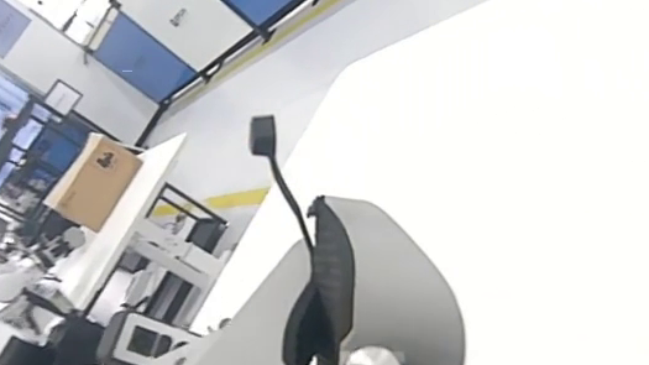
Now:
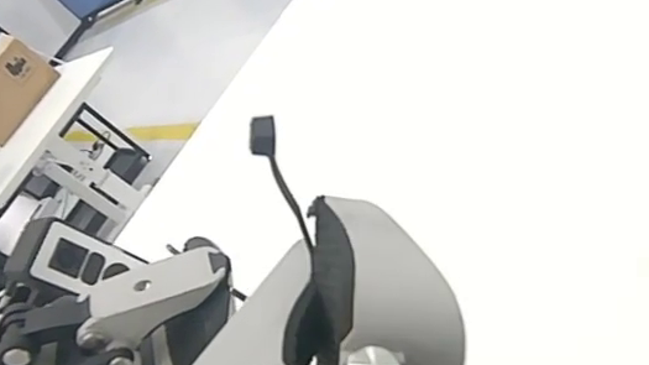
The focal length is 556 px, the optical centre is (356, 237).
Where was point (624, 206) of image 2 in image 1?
[630, 263]
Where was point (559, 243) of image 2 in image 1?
[573, 302]
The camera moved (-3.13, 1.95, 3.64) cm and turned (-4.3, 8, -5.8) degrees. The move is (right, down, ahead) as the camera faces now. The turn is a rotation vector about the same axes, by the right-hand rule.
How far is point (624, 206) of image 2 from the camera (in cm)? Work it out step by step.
Match in image 1: (630, 263)
Lens distortion: small
With the camera's turn undone = (630, 263) rotated by (4.3, -8, 5.8) degrees = (537, 243)
Disparity in x = 537 − 624 = -87 px
Pixels from centre = 537 − 356 = 181 px
Depth = (focal length × move right − pixels from centre × move ahead) ÷ disparity = (556 × (-3.13) − 181 × 3.64) ÷ (-87) = (-1740.28 − 658.84) ÷ (-87) = -2399.12 ÷ (-87) = 27.6 cm
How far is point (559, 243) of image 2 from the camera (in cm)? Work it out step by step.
Match in image 1: (573, 302)
Lens distortion: small
With the camera's turn undone = (573, 302) rotated by (4.3, -8, 5.8) degrees = (481, 275)
Disparity in x = 481 − 559 = -78 px
Pixels from centre = 481 − 356 = 125 px
Depth = (focal length × move right − pixels from centre × move ahead) ÷ disparity = (556 × (-3.13) − 125 × 3.64) ÷ (-78) = (-1740.28 − 455) ÷ (-78) = -2195.28 ÷ (-78) = 28.1 cm
